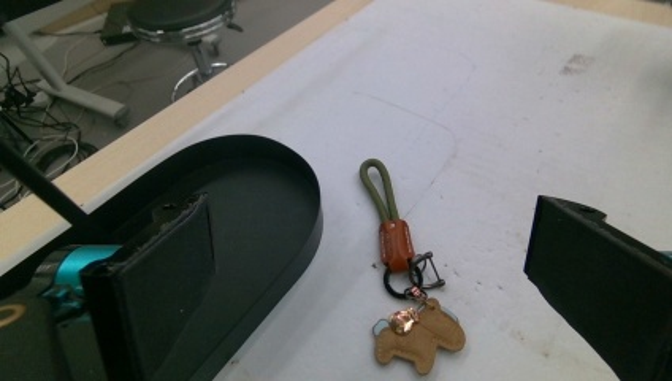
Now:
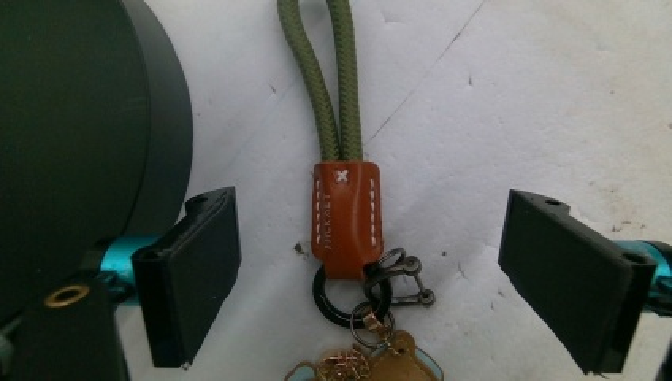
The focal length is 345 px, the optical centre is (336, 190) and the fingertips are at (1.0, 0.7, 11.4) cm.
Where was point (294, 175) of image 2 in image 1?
[369, 234]
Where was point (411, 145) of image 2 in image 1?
[420, 221]
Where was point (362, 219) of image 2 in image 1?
[403, 241]
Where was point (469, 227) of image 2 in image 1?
[455, 253]
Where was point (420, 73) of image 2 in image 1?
[419, 195]
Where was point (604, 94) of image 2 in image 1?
[500, 198]
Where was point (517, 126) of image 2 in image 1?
[466, 211]
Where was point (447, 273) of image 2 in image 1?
[449, 274]
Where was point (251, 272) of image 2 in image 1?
[351, 277]
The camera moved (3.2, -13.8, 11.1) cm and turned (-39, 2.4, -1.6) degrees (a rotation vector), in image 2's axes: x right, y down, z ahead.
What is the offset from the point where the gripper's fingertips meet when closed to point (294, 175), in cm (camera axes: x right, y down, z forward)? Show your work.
In image 1: (369, 234)
Lens distortion: small
With the camera's turn undone = (369, 234) rotated by (39, -2.4, 1.6) degrees = (360, -22)
Shift in y = -22 − 175 = -197 px
Pixels from centre = -22 − 190 = -212 px
Depth = (focal length × move down − pixels from centre × move ahead) / shift = (345 × (-13.8) − (-212) × 11.1) / (-197) = (-4761 − (-2353.2)) / (-197) = -2407.8 / (-197) = 12.2 cm
Right of the camera = (x − centre x) × depth / focal length = (294 − 336) × 12.2 / 345 = -1.5 cm
Down from the camera = (y − centre y) × depth / focal length = (175 − 190) × 12.2 / 345 = -0.5 cm
From the fingertips = (right, down, depth) − fingertips = (-1.5, -0.5, 12.2) − (1.0, 0.7, 11.4) = (-2.5, -1.2, 0.8) cm
Between the fingers? maybe
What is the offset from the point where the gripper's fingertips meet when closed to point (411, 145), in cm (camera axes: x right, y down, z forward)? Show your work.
In image 1: (420, 221)
Lens distortion: small
With the camera's turn undone = (420, 221) rotated by (39, -2.4, 1.6) degrees = (422, -37)
Shift in y = -37 − 145 = -182 px
Pixels from centre = -37 − 190 = -227 px
Depth = (focal length × move down − pixels from centre × move ahead) / shift = (345 × (-13.8) − (-227) × 11.1) / (-182) = (-4761 − (-2519.7)) / (-182) = -2241.3 / (-182) = 12.3 cm
Right of the camera = (x − centre x) × depth / focal length = (411 − 336) × 12.3 / 345 = 2.7 cm
Down from the camera = (y − centre y) × depth / focal length = (145 − 190) × 12.3 / 345 = -1.6 cm
From the fingertips = (right, down, depth) − fingertips = (2.7, -1.6, 12.3) − (1.0, 0.7, 11.4) = (1.7, -2.3, 0.9) cm
Between the fingers? no
